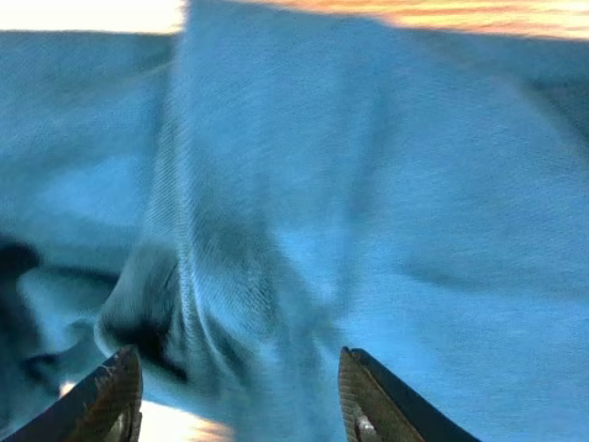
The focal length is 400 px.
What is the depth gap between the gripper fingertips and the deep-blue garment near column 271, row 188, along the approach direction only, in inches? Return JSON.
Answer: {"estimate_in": 3.0}
